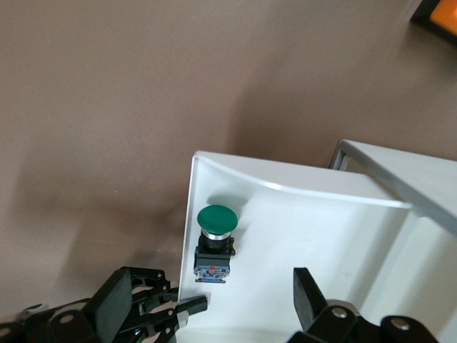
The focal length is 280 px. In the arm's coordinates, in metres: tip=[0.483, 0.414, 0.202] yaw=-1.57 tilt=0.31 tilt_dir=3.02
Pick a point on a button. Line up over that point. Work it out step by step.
Button: pixel (213, 241)
Where the gripper would land: (221, 193)
Offset right in the picture ≈ -0.006 m
Offset up in the picture ≈ -0.037 m
Picture right, in the arm's axes = (cos(yaw), sin(yaw)) = (cos(-1.57), sin(-1.57)) = (0.001, -1.000)
Picture up, in the arm's axes = (-sin(yaw), cos(yaw)) = (1.000, 0.001)
Move = offset right × picture right + offset up × picture up = -0.006 × (0.001, -1.000) + (-0.037) × (1.000, 0.001) = (-0.037, 0.006) m
Goal = tip + move = (0.483, 0.414) + (-0.037, 0.006) = (0.446, 0.420) m
Distance to move = √((-0.037)² + 0.006²) = 0.037 m
Already lined up (within 0.02 m)? 0.037 ≥ 0.02, so no
